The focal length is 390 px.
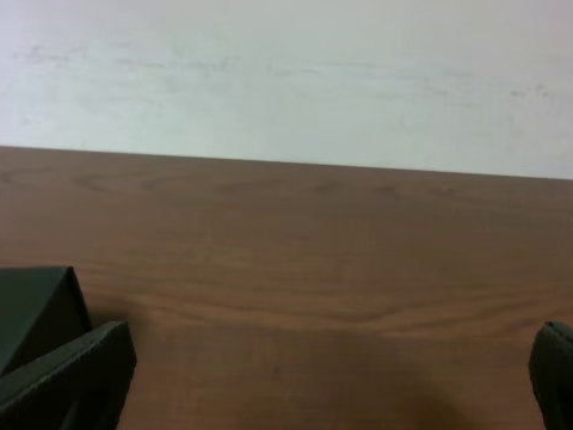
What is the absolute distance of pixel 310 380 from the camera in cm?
28.1

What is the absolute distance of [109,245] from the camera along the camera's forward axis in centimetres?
42.2

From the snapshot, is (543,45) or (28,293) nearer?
(28,293)

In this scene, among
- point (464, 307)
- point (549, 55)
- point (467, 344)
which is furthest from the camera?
point (549, 55)

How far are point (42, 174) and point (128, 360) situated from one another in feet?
1.90

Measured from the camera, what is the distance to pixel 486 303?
1.142 ft

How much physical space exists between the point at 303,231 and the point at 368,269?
0.10m

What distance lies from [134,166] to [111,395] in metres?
0.56

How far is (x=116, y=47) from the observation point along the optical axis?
557 mm

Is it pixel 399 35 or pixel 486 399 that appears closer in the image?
pixel 486 399

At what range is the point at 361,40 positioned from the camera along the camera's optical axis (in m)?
0.52

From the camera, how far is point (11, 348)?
0.676 feet

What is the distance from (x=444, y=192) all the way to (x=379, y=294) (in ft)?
0.83

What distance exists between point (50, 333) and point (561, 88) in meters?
0.66

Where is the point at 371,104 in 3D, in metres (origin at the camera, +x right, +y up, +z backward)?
(0.127, 0.163, -0.564)

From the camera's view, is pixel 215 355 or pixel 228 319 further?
pixel 228 319

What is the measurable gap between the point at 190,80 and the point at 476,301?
1.558 ft

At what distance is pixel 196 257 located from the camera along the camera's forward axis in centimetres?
40.7

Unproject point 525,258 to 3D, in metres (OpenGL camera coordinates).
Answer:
(0.266, -0.048, -0.409)

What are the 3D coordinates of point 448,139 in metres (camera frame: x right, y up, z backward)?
(0.250, 0.117, -0.579)

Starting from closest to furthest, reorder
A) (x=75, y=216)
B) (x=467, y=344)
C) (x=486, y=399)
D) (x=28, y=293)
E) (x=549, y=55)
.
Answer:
(x=28, y=293) → (x=486, y=399) → (x=467, y=344) → (x=75, y=216) → (x=549, y=55)

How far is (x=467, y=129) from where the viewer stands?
0.57 m

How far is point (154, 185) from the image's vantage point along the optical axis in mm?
542
